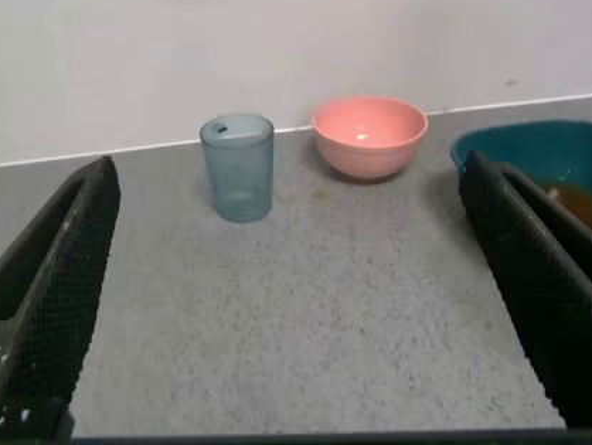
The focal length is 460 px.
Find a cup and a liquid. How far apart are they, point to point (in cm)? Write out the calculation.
Cup: at (241, 201), depth ≈ 53.8 cm
Liquid: at (588, 206), depth ≈ 51.2 cm
Difference in the image plane ≈ 39.3 cm
Depth difference = 53.8 - 51.2 = 2.6 cm
Total distance = √(difference in the image plane² + depth difference²) = √(39.3² + 2.6²) = 39.4 cm
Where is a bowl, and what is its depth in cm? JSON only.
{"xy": [370, 128], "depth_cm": 65.2}
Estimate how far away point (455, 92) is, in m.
0.743
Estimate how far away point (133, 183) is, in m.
0.647
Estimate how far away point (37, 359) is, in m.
0.074
